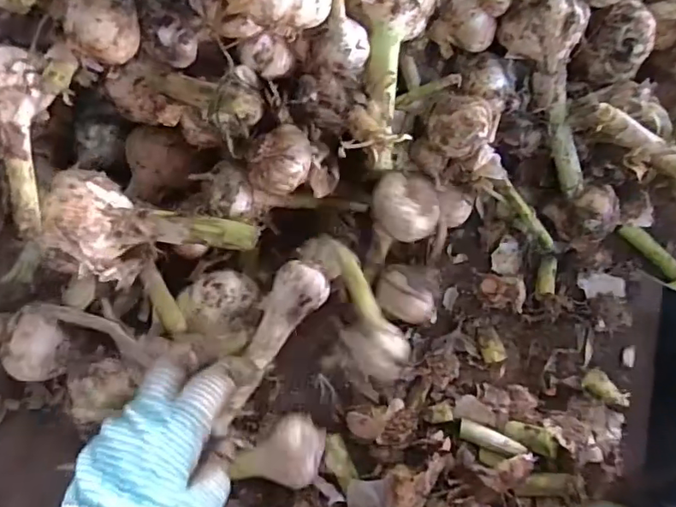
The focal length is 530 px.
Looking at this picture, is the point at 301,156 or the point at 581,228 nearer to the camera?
the point at 301,156

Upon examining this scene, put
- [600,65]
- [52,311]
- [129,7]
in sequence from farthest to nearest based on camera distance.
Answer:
[52,311] > [600,65] > [129,7]

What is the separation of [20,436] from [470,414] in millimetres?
349

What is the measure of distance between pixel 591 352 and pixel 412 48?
10.68 inches

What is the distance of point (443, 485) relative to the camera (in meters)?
0.411

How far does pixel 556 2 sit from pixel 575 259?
19.9 cm

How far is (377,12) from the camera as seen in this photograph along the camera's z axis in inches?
12.66

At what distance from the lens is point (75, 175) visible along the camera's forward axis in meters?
0.335

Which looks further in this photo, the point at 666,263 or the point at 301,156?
the point at 666,263

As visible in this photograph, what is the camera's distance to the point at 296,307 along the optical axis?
35.7cm

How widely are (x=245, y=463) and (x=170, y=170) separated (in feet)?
0.687

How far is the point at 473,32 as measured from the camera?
33.9 centimetres

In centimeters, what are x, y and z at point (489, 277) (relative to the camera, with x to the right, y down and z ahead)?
(12.2, 1.8, 41.7)

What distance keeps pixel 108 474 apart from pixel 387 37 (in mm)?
284

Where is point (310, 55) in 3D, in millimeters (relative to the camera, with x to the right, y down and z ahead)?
(-17, -124, 324)

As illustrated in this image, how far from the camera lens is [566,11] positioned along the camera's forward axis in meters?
0.317

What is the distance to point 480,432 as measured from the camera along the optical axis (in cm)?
39.7

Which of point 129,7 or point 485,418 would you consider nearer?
point 129,7

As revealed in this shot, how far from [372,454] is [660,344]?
0.217m

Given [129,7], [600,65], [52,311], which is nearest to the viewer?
[129,7]

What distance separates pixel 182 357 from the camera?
31.4cm

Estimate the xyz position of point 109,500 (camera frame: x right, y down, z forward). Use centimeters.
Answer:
(-10.4, 11.2, 26.0)

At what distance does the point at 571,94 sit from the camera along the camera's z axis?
15.13 inches
